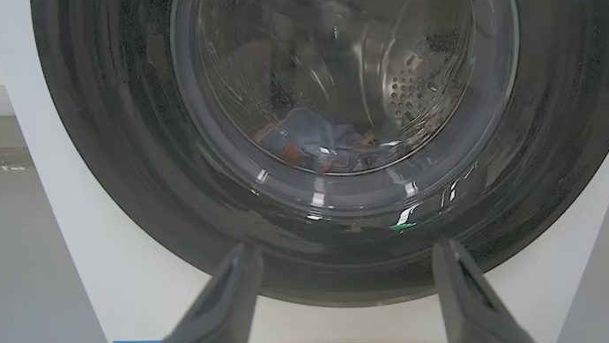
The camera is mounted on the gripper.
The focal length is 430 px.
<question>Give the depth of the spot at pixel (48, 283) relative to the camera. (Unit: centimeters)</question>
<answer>81.6 centimeters.</answer>
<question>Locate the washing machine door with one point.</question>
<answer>(571, 47)</answer>
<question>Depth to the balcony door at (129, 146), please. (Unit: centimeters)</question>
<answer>No balcony door in view, so I can't say.</answer>
